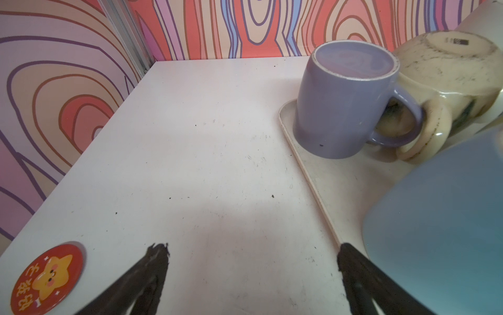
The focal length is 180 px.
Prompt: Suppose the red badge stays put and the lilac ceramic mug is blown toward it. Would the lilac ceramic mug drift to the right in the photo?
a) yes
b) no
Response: b)

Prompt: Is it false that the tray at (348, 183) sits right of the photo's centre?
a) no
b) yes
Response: a)

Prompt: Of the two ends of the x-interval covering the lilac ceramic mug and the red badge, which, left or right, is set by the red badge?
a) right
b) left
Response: b)

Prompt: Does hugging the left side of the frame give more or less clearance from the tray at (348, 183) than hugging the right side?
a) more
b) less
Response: a)

